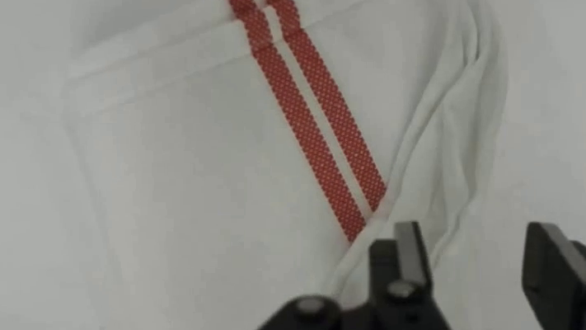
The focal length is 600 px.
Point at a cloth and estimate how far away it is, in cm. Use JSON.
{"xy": [223, 154], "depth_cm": 24.4}
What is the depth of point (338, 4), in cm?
24.5
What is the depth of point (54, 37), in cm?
22.7
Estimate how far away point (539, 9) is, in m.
0.27
